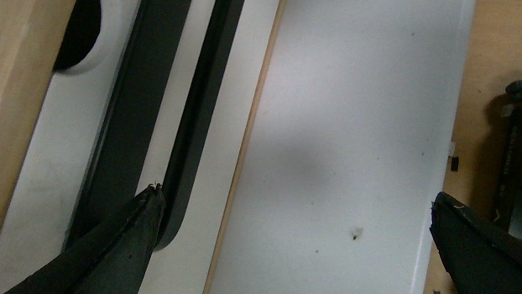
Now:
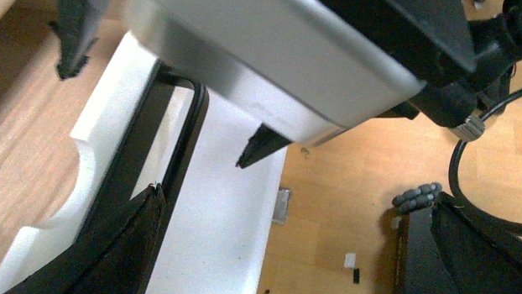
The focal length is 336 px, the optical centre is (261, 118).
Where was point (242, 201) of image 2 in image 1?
[405, 92]
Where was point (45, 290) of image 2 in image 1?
on the gripper
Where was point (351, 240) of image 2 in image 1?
[451, 130]
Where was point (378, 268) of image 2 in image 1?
[480, 157]
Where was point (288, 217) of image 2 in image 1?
hidden
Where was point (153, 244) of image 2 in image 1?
on the gripper
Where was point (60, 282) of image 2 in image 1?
on the gripper
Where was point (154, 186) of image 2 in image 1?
on the gripper
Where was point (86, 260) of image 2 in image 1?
on the gripper
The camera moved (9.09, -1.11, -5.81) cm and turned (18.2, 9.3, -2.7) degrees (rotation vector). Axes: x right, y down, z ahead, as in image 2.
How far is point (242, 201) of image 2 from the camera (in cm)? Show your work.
Match in image 1: (405, 92)
Lens distortion: small
With the camera's turn undone = (405, 92) rotated by (-18.2, -9.3, 2.7) degrees = (345, 205)
Shift in x = 345 - 242 = 103 px
Pixels from centre = 345 - 261 = 84 px
Depth = (focal length * move right - pixels from centre * move ahead) / shift = (336 * 9.09 - 84 * (-5.81)) / 103 = (3054.24 - (-488.04)) / 103 = 3542.28 / 103 = 34.4 cm
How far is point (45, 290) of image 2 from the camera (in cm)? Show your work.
Match in image 1: it moves with the camera, so can't triangulate
Estimated depth ~ 6.1 cm
